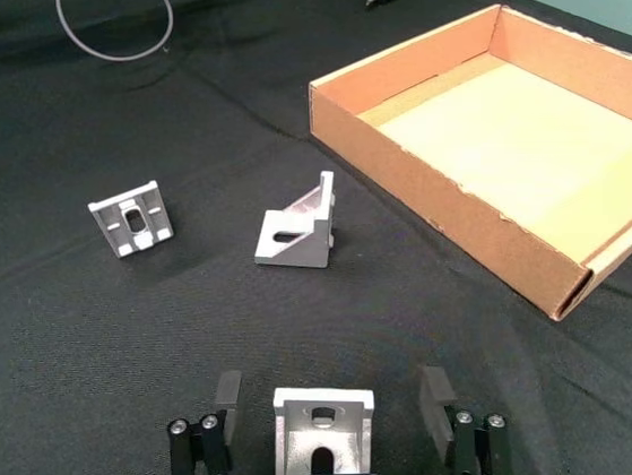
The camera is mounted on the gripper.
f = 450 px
quick q: the point at 94,129 under 20 inches from the cam?
A. Yes
B. No
-> A. Yes
quick q: the point at 154,166 under 5.1 inches from the cam?
A. No
B. Yes
-> A. No
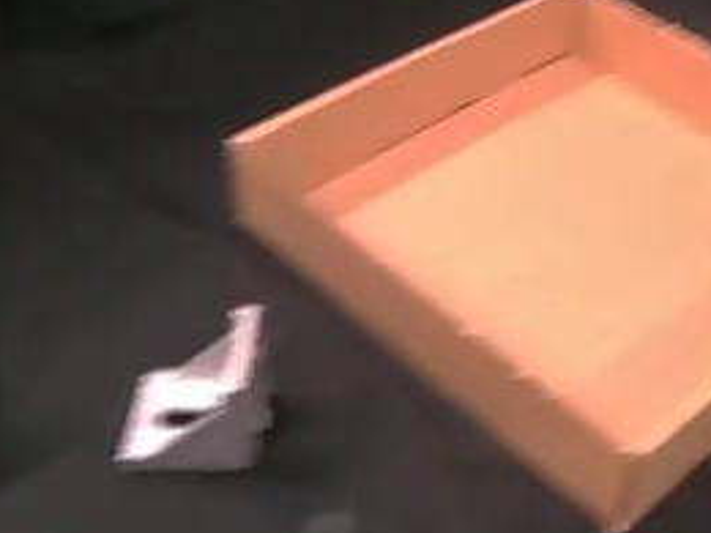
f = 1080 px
quick q: the point at 129,493 under 20 inches from the cam?
A. No
B. Yes
-> B. Yes
quick q: the point at 490,187 under 40 inches from the cam?
A. Yes
B. No
-> A. Yes
